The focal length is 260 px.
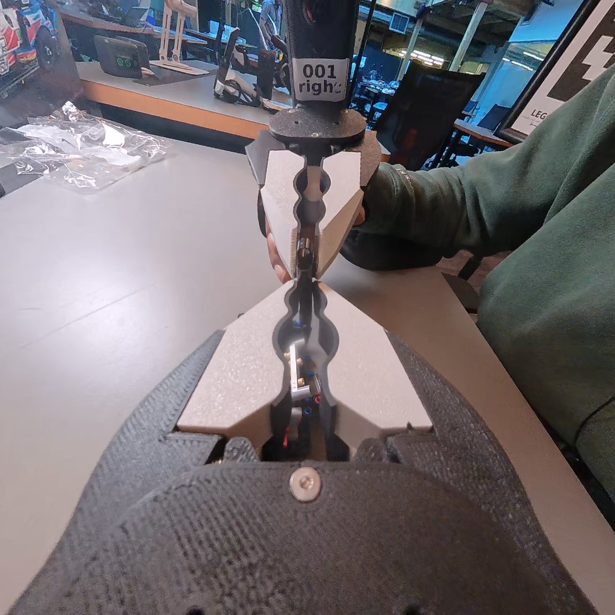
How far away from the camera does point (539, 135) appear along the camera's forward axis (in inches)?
11.24

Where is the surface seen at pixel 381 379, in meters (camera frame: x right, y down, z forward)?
(0.022, 0.022, 0.077)

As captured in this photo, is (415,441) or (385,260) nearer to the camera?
(415,441)

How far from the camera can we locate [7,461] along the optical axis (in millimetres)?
139

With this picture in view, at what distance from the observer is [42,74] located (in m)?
0.407

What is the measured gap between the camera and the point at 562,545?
6.55 inches

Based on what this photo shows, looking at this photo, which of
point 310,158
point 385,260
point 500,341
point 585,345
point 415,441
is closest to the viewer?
point 415,441

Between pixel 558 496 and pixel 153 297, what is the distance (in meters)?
0.361

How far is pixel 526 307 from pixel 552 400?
9.2 cm

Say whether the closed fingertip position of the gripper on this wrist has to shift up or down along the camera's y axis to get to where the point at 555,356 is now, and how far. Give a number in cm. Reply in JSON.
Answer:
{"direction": "down", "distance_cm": 5.8}

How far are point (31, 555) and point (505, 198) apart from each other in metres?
0.489

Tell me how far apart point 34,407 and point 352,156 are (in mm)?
258

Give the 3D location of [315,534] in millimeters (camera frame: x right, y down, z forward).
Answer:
(1, 39, 44)

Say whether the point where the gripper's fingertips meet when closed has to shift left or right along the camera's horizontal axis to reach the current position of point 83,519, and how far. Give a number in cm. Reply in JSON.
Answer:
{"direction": "left", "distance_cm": 4.2}

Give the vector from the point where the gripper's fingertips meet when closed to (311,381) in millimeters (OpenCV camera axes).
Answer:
(3, 71, 48)

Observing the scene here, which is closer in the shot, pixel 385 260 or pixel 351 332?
pixel 351 332

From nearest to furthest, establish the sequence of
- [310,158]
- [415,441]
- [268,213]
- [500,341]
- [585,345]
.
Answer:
[415,441] < [268,213] < [310,158] < [585,345] < [500,341]

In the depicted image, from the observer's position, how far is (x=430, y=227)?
1.184ft

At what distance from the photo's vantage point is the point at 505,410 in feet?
0.766

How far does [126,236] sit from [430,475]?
35.4 cm

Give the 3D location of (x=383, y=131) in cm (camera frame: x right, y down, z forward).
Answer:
(33.6, -78.2, 114.4)

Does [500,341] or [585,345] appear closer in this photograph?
[585,345]

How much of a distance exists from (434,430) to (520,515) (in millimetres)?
20

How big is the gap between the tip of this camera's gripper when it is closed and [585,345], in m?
0.244

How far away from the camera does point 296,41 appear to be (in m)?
0.167

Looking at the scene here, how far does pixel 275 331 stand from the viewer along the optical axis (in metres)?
0.096

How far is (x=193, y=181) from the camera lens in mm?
433
